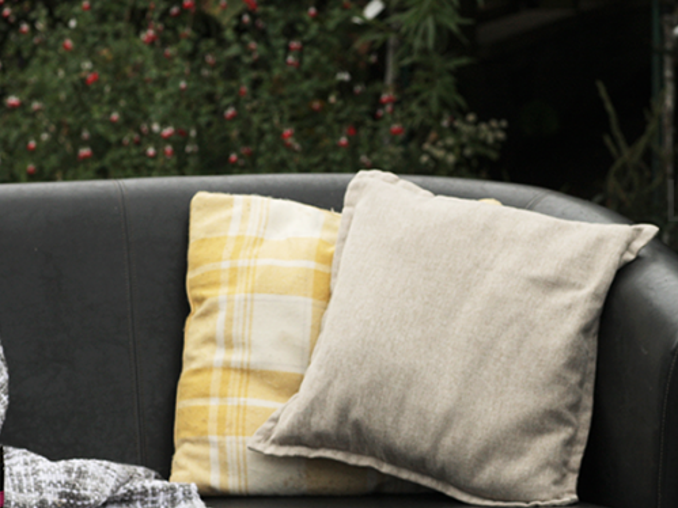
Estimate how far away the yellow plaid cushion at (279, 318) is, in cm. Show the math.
Endpoints: (285, 200), (285, 495)
Actual span: about 36.8 cm
Span in pixels = 495 - 200 = 295 px
Focal length: about 3150 px
Depth = focal length * actual span / span in pixels = 3150 * 36.8 / 295 = 392.9 cm
